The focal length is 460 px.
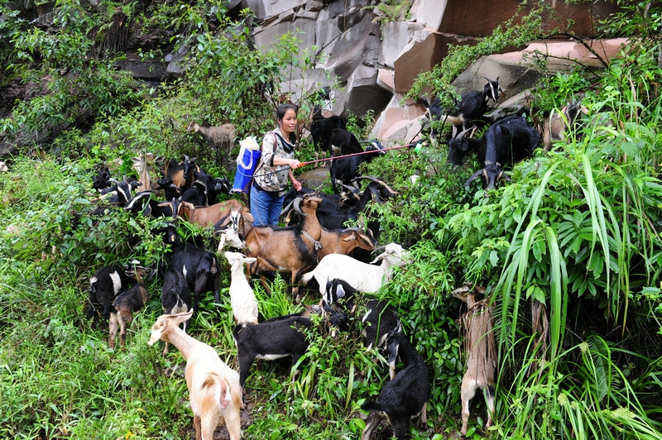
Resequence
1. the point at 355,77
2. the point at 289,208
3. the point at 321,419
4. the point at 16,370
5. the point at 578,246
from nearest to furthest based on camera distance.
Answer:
the point at 578,246 → the point at 321,419 → the point at 16,370 → the point at 289,208 → the point at 355,77

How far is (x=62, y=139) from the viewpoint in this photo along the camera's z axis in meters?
9.99

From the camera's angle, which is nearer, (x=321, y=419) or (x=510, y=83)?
(x=321, y=419)

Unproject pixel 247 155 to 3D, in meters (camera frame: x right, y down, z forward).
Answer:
(-1.01, -0.79, 5.59)

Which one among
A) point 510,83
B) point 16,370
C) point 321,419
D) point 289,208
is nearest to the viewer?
point 321,419

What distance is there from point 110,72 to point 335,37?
515cm

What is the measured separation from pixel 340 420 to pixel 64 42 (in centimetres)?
970

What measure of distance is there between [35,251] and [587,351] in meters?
5.87

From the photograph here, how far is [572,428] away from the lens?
2.87m

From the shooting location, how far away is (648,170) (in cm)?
317

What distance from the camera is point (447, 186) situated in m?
4.62

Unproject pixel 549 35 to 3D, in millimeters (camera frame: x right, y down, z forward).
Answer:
(2887, -2439, 6066)

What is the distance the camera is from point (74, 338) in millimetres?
4555

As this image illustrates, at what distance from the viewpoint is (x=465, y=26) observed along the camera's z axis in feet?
27.0

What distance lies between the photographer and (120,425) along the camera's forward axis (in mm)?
3389

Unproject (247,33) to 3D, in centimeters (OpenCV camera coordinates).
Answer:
(-134, -300, 739)

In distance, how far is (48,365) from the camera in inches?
168

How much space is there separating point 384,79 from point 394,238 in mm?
5618

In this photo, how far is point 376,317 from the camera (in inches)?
152

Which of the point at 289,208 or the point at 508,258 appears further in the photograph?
the point at 289,208

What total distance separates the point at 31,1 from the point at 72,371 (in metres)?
13.5

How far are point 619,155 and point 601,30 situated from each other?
407cm

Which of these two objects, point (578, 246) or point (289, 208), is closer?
point (578, 246)
